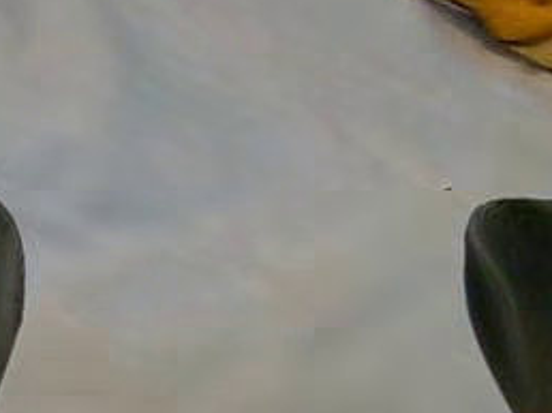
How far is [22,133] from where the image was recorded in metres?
0.279

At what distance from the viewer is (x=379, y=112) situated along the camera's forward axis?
40.1cm

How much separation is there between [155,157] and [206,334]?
74 mm

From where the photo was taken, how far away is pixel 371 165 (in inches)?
14.33

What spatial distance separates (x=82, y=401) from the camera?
22.3cm

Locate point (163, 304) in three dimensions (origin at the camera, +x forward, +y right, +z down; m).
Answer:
(0.257, -0.033, 0.029)

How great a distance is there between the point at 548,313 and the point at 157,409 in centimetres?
15.9

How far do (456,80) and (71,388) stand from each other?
301 mm

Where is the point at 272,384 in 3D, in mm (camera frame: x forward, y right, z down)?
(257, -2, 51)

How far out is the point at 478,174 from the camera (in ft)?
1.296

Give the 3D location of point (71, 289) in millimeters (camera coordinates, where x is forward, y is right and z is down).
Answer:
(244, -58, 24)

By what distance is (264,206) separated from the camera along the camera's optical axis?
1.021 ft

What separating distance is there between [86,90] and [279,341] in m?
0.117

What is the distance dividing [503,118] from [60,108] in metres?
0.242

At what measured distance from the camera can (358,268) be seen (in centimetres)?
31.0

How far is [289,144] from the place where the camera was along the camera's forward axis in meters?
0.348

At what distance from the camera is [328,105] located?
0.386m
